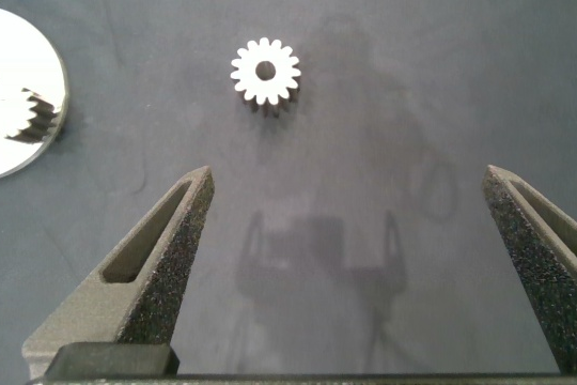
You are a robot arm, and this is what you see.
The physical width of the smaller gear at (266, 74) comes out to 0.048 m.
